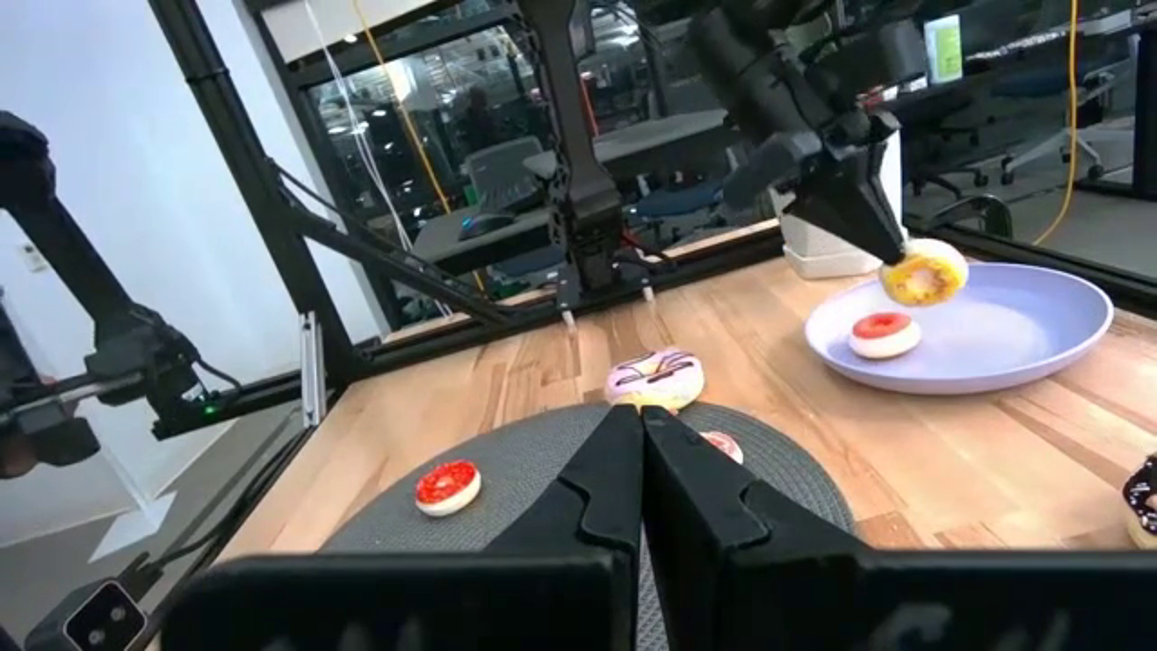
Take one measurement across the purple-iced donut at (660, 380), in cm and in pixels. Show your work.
True span ≈ 7.9 cm
Opposite edges: (610, 373), (703, 381)
Span in the image = √((703 − 610)² + (381 − 373)²) = 93 px
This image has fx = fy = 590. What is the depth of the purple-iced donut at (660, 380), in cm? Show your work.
Depth = focal length × true span / span in the image = 590 × 7.9 / 93 = 50.1 cm
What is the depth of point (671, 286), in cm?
76.7
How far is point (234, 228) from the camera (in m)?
2.958
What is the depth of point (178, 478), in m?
2.770
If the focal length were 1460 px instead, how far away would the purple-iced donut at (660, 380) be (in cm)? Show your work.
Depth = focal length × true span / span in the image = 1460 × 7.9 / 93 = 124.0 cm
